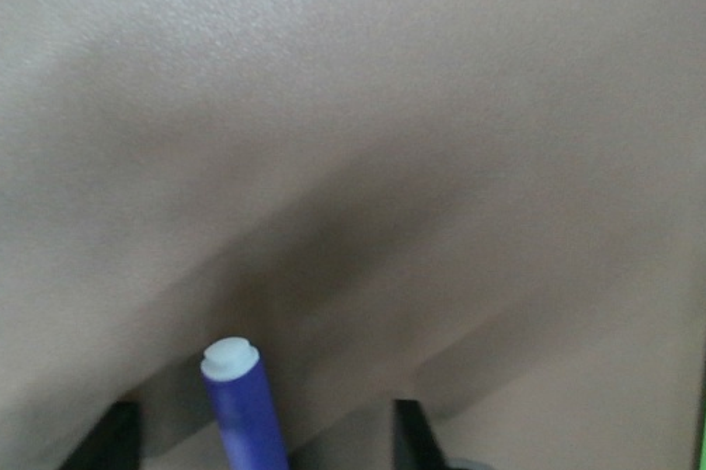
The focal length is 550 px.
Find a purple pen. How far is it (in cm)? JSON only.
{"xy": [256, 449], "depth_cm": 14.0}
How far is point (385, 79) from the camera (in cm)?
13.0
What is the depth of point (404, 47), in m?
0.13
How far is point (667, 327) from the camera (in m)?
0.16
